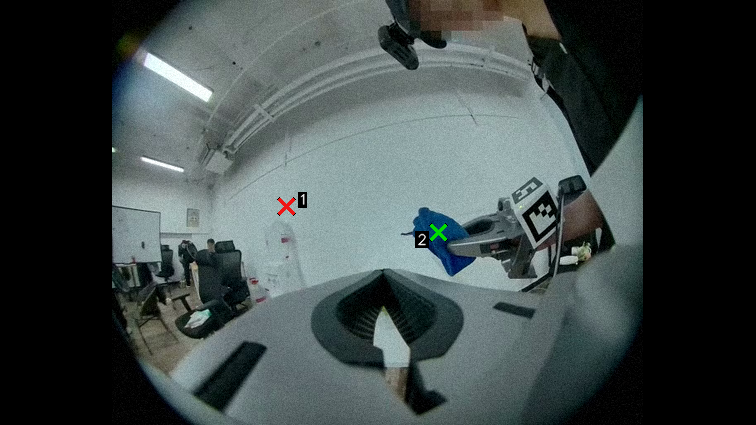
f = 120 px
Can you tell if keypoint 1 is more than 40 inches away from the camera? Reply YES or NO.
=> YES
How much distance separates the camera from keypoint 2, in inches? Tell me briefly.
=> Somewhere near 8.5 inches.
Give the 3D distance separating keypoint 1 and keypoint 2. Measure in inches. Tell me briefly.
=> 72.5 inches or so.
